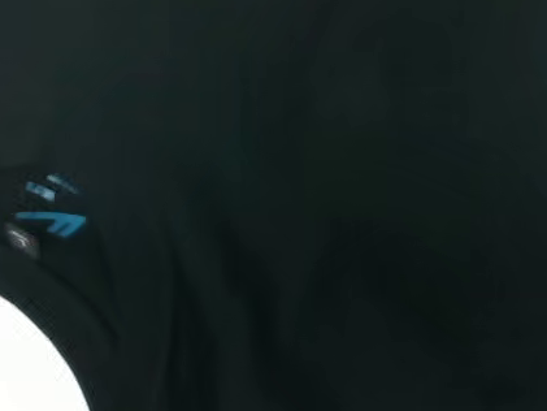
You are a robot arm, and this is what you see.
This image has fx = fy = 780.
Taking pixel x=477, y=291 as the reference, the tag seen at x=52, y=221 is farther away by 0.109 m.
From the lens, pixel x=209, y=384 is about 0.289 m away.
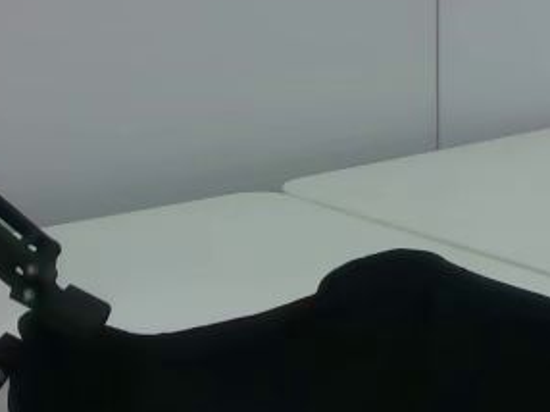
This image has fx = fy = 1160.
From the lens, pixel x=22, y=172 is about 0.801 m away.
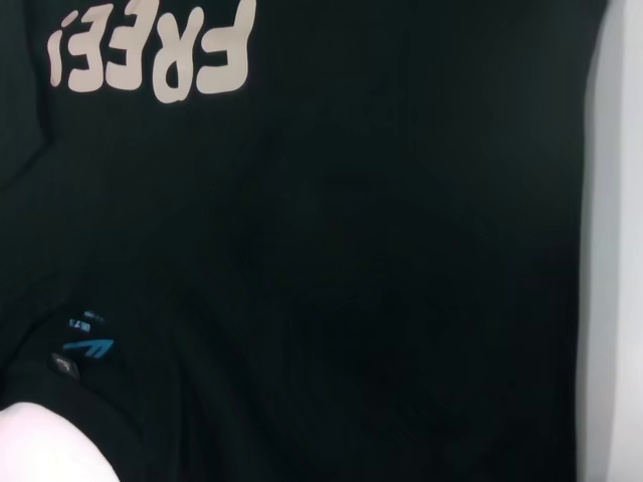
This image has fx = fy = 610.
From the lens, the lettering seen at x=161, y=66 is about 0.327 m away.
